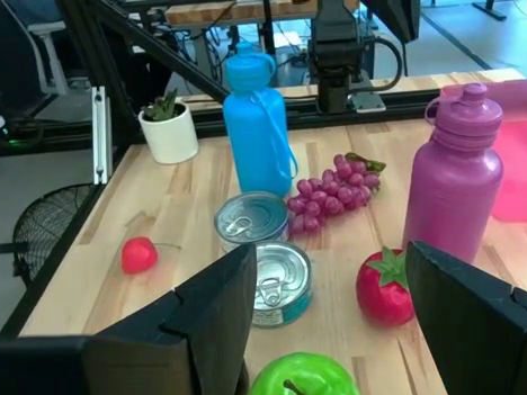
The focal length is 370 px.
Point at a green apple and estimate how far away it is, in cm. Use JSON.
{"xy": [297, 382], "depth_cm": 23.6}
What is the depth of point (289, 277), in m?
0.35
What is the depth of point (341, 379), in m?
0.24
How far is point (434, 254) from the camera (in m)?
0.10
